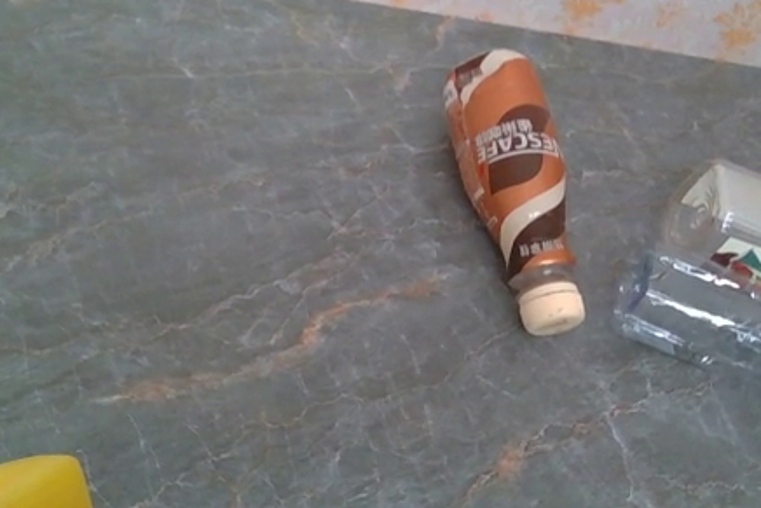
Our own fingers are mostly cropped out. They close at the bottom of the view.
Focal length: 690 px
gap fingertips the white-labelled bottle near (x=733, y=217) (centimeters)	32.5
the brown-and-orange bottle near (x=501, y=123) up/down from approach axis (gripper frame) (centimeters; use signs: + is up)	-3.6
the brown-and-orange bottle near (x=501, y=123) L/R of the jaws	right
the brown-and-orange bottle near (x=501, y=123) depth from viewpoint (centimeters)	37.8
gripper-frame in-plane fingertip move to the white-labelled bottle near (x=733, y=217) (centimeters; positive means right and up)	[16.3, -7.9]
